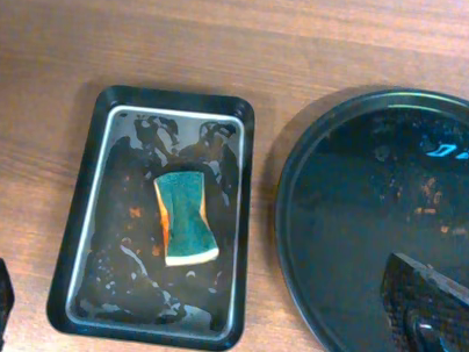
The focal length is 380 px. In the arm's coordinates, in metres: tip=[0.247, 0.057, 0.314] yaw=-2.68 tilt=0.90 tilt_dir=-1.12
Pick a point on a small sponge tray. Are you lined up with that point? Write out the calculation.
Small sponge tray: pixel (199, 323)
Spot straight below the gripper: (195, 311)
Offset right in the picture ~ 0.004 m
Offset up in the picture ~ -0.011 m
Picture right, in the arm's axes = (cos(yaw), sin(yaw)) = (cos(-2.68), sin(-2.68)) = (-0.895, -0.445)
Picture up, in the arm's axes = (-sin(yaw), cos(yaw)) = (0.445, -0.895)
Move = offset right * picture right + offset up * picture up = 0.004 * (-0.895, -0.445) + (-0.011) * (0.445, -0.895) = (-0.008, 0.008) m
New position = tip + move = (0.247, 0.057) + (-0.008, 0.008) = (0.239, 0.065) m
Length of the move = sqrt((-0.008)**2 + 0.008**2) = 0.011 m
Lined up (within 0.02 m)? 0.011 < 0.02, so yes
